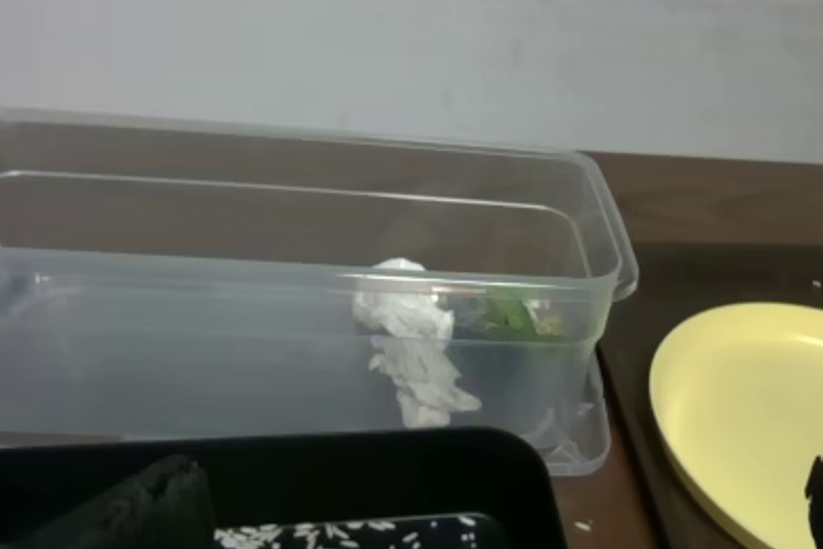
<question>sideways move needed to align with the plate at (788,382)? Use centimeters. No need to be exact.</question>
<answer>Right 15cm.</answer>
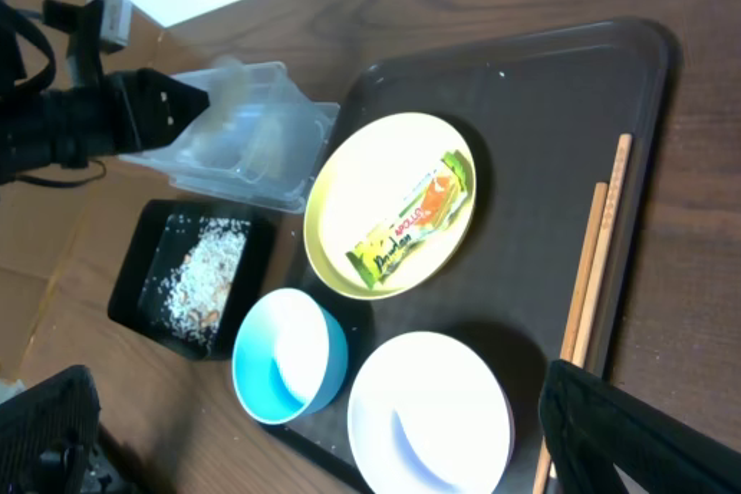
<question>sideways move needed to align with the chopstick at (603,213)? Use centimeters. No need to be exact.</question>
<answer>Right 20cm.</answer>
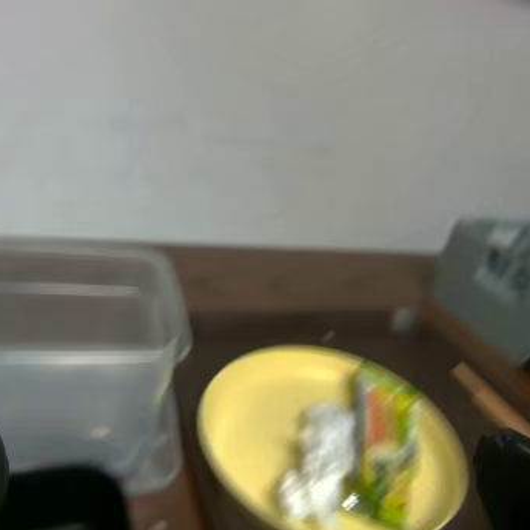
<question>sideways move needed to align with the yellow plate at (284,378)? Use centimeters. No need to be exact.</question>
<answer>Right 4cm.</answer>
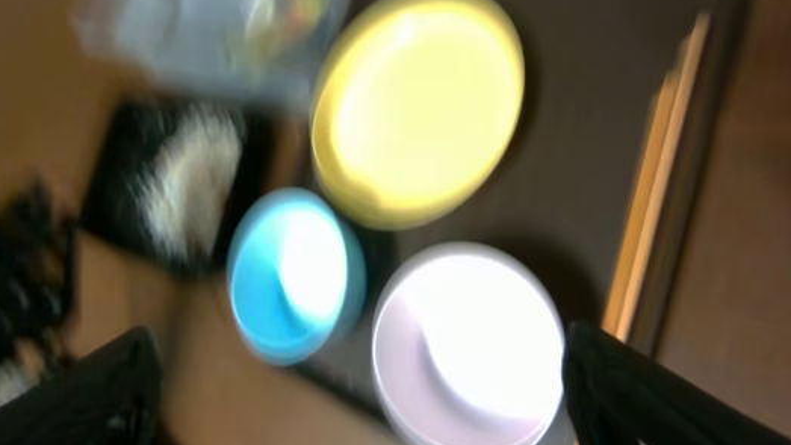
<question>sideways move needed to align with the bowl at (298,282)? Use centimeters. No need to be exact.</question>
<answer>Left 5cm.</answer>
